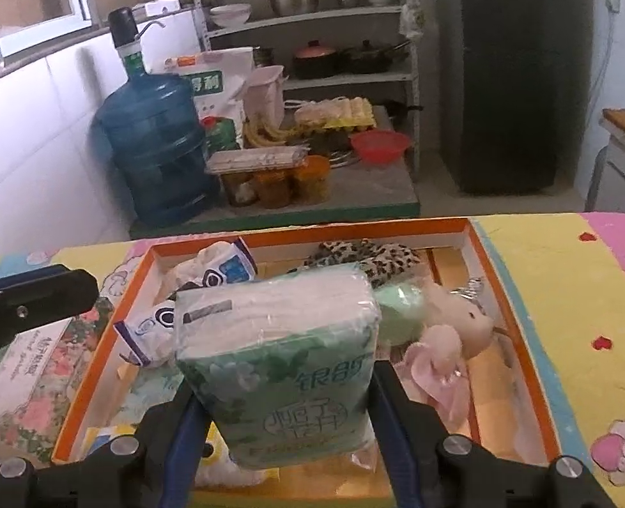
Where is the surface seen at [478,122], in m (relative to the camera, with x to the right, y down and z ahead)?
(0.797, -0.628, 1.681)

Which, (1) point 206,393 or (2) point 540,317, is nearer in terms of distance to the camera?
(1) point 206,393

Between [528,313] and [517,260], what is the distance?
0.066 metres

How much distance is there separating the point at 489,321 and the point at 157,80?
0.957 meters

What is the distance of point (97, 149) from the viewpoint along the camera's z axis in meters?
0.910

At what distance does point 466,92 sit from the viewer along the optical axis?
5.248 ft

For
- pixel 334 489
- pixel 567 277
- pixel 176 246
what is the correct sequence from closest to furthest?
pixel 334 489 → pixel 567 277 → pixel 176 246

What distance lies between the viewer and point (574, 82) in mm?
1508

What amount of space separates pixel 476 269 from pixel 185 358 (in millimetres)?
277

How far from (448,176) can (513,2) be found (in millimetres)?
1043

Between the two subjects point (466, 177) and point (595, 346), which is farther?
point (466, 177)

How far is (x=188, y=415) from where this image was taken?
0.089m

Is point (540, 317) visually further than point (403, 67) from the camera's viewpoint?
No

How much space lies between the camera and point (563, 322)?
26.3 cm

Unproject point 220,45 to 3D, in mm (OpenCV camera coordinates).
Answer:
(-479, -1126, 1862)

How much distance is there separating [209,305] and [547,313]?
0.920 feet

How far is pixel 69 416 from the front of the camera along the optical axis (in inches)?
8.29

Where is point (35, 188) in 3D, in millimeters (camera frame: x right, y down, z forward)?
(-586, -145, 677)

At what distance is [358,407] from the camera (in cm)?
11.0

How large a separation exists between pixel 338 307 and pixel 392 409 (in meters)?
0.029

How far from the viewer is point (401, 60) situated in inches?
68.53

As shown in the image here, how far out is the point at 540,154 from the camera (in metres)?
1.755

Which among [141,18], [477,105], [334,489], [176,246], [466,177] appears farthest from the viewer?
[466,177]
